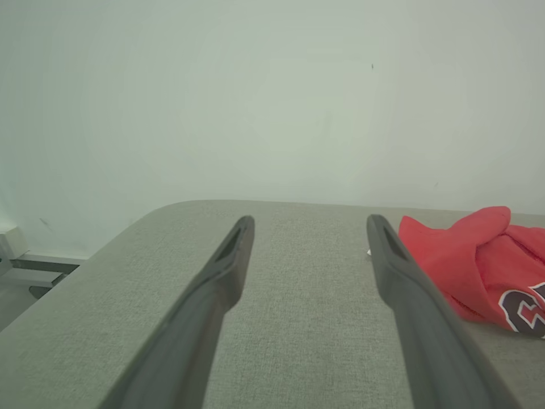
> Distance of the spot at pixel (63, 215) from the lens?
82.3 cm
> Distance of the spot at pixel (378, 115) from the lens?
58.7 cm
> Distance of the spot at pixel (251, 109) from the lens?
63.1 cm
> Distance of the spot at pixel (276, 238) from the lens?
39.0 cm
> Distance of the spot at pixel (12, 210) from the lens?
84.8 cm
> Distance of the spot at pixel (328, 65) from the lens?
57.1 cm
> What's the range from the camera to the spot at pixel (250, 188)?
70.0 cm
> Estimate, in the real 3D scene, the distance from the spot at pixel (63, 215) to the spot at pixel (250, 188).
54.6 cm
